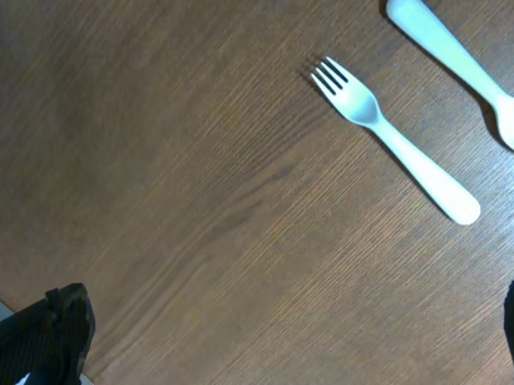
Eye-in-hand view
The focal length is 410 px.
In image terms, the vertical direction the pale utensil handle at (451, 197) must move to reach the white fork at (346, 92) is up.
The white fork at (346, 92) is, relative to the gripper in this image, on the right.
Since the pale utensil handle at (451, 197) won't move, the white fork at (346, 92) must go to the right in the image to meet it.
